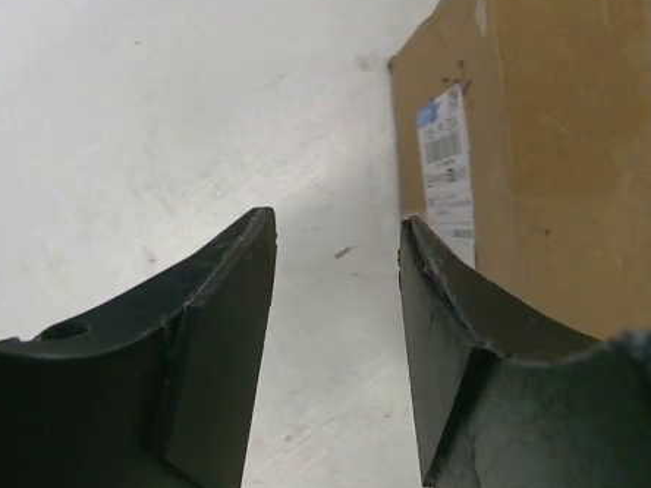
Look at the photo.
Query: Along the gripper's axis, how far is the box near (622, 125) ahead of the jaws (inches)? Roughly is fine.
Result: 2
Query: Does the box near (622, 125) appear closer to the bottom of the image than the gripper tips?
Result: no
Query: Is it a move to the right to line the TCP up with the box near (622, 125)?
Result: yes
